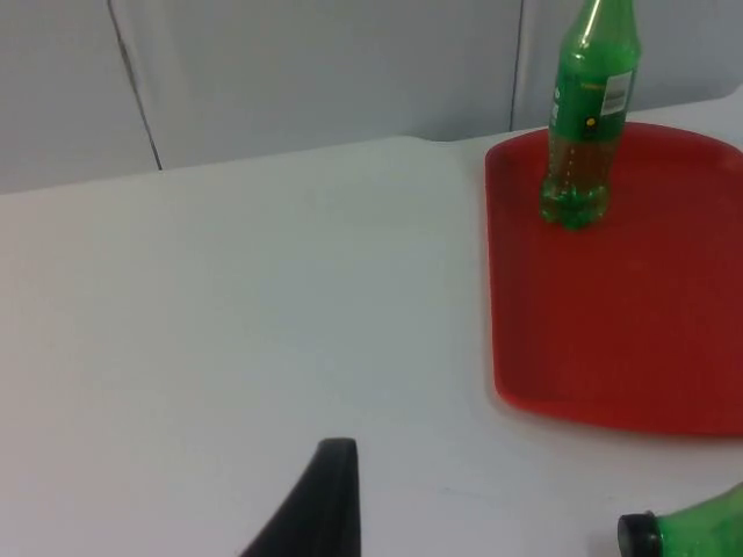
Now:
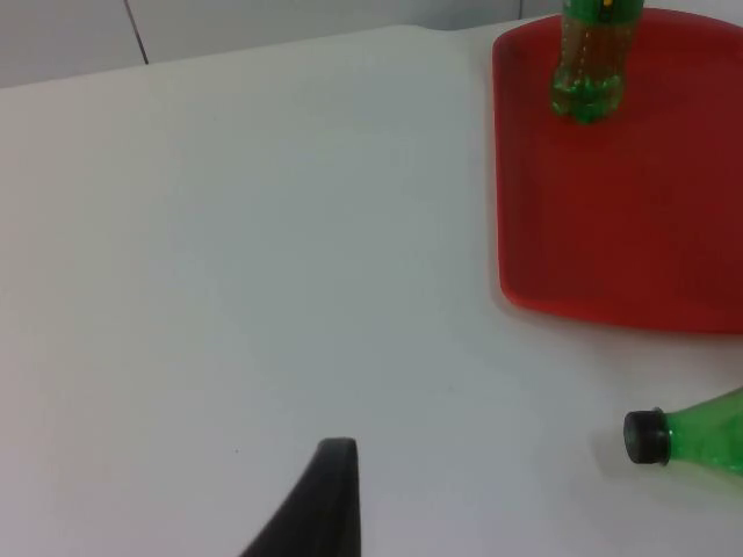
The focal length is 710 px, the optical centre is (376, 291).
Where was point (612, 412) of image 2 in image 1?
[606, 515]
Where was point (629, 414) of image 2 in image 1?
[622, 517]
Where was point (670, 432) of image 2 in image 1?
[661, 535]
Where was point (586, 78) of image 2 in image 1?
[573, 188]
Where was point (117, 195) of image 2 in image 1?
[127, 294]
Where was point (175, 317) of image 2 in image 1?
[178, 414]
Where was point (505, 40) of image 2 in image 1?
[497, 151]
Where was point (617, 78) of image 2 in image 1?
[602, 188]
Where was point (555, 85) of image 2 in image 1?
[544, 194]
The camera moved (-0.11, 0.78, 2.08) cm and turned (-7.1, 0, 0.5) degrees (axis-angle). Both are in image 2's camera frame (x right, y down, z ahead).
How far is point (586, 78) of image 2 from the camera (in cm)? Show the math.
In image 1: (573, 188)
Lens distortion: small
Without the rotation = (573, 188) rotated by (7.1, 0, -0.5) degrees = (577, 94)
Shift in y = 94 - 78 = 16 px
Pixels from centre = 94 - 291 = -197 px
Depth = (focal length · move down - pixels from centre · move ahead) / shift = (710 · 0.78 - (-197) · 2.08) / 16 = (553.8 - (-409.76)) / 16 = 963.56 / 16 = 60.2 cm
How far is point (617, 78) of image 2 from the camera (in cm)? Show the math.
In image 1: (602, 188)
Lens distortion: small
Without the rotation = (602, 188) rotated by (7.1, 0, -0.5) degrees = (607, 94)
Shift in y = 94 - 78 = 16 px
Pixels from centre = 94 - 291 = -197 px
Depth = (focal length · move down - pixels from centre · move ahead) / shift = (710 · 0.78 - (-197) · 2.08) / 16 = (553.8 - (-409.76)) / 16 = 963.56 / 16 = 60.2 cm
